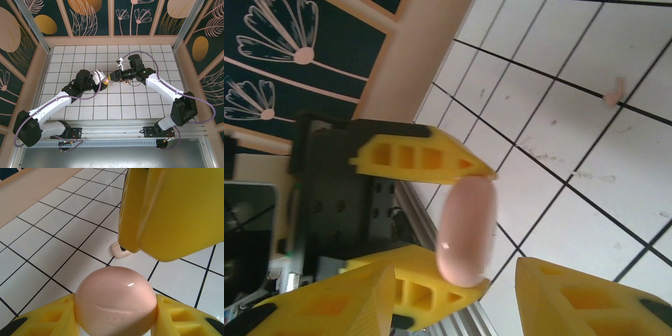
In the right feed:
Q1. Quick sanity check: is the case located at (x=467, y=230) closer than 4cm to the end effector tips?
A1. yes

